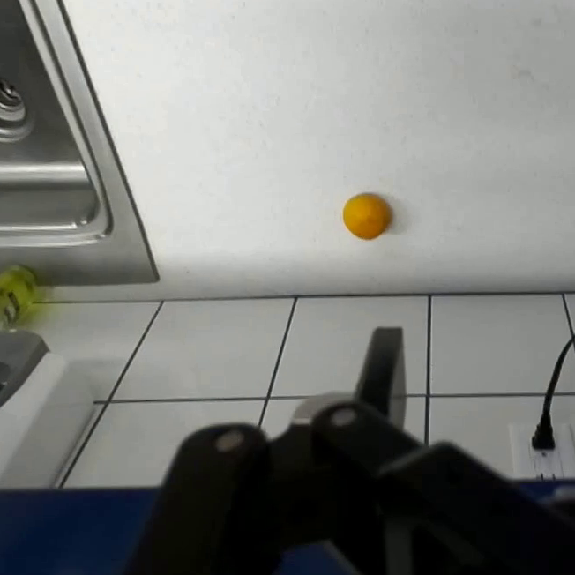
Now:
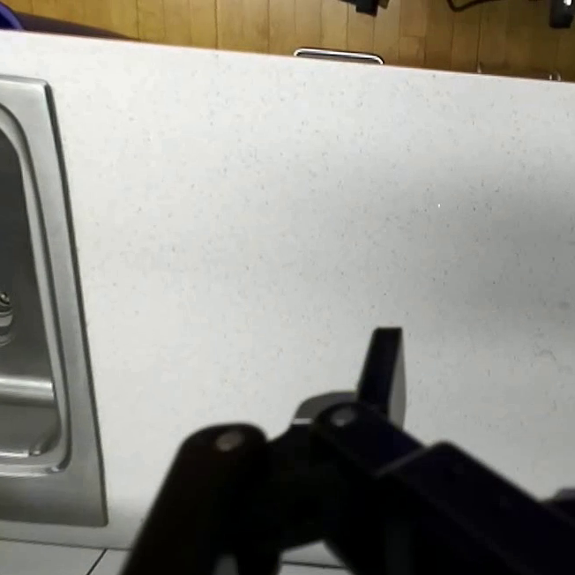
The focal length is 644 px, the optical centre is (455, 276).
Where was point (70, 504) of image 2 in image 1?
[122, 264]
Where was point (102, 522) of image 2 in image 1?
[154, 278]
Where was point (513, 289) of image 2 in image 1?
[488, 11]
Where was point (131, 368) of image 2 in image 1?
[147, 132]
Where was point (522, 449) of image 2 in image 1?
[511, 171]
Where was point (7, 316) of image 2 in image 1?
[19, 110]
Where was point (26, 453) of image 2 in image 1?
[74, 225]
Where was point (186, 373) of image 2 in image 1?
[197, 132]
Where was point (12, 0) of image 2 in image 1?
out of view
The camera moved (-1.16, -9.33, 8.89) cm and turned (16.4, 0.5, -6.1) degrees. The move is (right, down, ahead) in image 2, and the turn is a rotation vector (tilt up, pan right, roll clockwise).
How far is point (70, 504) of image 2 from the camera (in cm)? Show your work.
In image 1: (122, 264)
Lens distortion: small
With the camera's turn undone = (122, 264) rotated by (-16.4, -0.5, 6.1) degrees = (98, 415)
Disparity in y = 415 − 504 = -89 px
Pixels from centre = 415 − 276 = 139 px
Depth = (focal length × move down − pixels from centre × move ahead) ÷ disparity = (644 × (-9.33) − 139 × 8.89) ÷ (-89) = (-6008.52 − 1235.71) ÷ (-89) = -7244.23 ÷ (-89) = 81.4 cm
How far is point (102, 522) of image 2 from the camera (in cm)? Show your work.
In image 1: (154, 278)
Lens distortion: small
With the camera's turn undone = (154, 278) rotated by (-16.4, -0.5, 6.1) degrees = (128, 433)
Disparity in y = 433 − 522 = -89 px
Pixels from centre = 433 − 276 = 157 px
Depth = (focal length × move down − pixels from centre × move ahead) ÷ disparity = (644 × (-9.33) − 157 × 8.89) ÷ (-89) = (-6008.52 − 1395.73) ÷ (-89) = -7404.25 ÷ (-89) = 83.2 cm
